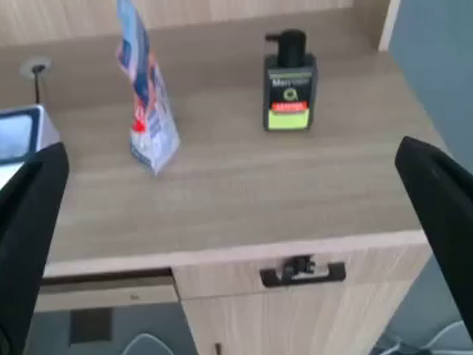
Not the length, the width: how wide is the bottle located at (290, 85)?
In reality, the bottle located at (290, 85) is 0.06 m wide.
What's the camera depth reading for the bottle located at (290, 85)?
The distance between the camera and the bottle located at (290, 85) comes out to 0.52 m.
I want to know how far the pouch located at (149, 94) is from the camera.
Along the camera's viewing axis, the pouch located at (149, 94) is 0.47 m out.
